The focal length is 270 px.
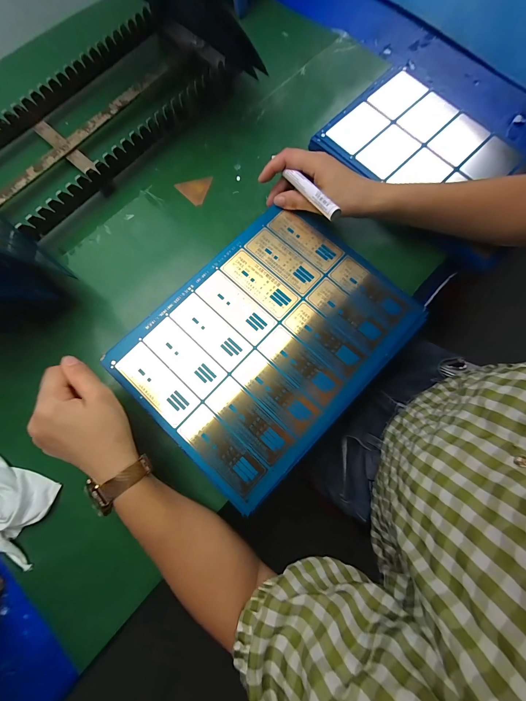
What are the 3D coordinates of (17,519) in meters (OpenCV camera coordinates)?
(-0.254, 0.175, 0.278)

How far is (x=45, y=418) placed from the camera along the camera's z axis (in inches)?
8.63

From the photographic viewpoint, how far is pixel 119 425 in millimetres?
238

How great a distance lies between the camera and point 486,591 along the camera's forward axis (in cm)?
15.1

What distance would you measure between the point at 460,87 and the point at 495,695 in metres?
0.690

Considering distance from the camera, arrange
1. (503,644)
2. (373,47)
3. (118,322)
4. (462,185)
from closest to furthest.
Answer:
(503,644) < (462,185) < (118,322) < (373,47)

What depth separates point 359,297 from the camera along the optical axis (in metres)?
0.319

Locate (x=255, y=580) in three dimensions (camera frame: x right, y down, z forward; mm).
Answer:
(-7, 226, 263)

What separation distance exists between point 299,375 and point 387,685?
21.9cm

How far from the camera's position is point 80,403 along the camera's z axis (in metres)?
0.229

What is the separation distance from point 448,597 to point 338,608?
7.8 centimetres

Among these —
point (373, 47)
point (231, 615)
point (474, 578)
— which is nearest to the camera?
point (474, 578)

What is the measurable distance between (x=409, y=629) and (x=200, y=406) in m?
0.234

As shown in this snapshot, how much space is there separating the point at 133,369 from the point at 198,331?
0.276ft

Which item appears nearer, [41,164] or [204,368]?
[204,368]

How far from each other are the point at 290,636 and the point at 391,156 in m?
0.608

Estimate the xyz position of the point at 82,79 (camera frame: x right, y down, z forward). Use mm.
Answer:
(-261, -391, 387)

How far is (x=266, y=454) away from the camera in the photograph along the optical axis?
0.918 feet

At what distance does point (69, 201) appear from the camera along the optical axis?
0.337 meters

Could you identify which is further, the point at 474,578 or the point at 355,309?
the point at 355,309

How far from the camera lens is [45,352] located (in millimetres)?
332

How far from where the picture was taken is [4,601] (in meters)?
0.280

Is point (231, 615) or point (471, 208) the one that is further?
point (471, 208)
